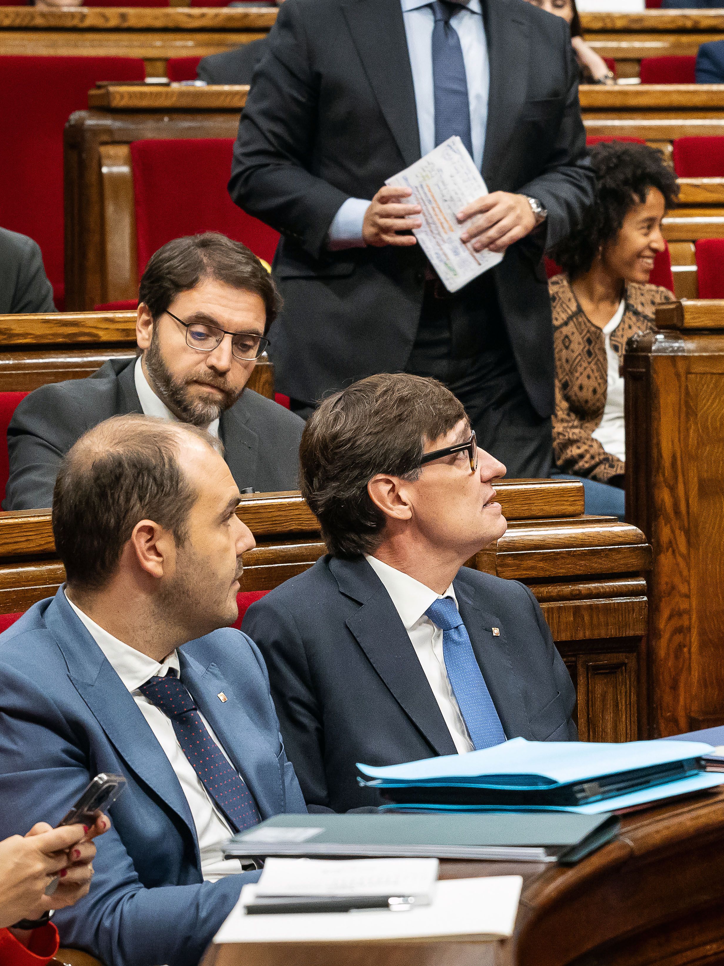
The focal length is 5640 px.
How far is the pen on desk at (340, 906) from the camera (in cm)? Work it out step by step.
Opposite edges: (246, 905), (413, 905)
True size ≈ 15.9 cm
Apparent size = 413 - 246 = 167 px
Distance from the camera = focal length × true size / apparent size = 5640 × 15.9 / 167 = 537.0 cm
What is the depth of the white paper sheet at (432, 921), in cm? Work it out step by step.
Opposite edges: (230, 913), (517, 907)
True size ≈ 26.9 cm
Apparent size = √((517 - 230)² + (913 - 907)²) = 287 px
Distance from the camera = focal length × true size / apparent size = 5640 × 26.9 / 287 = 528.6 cm
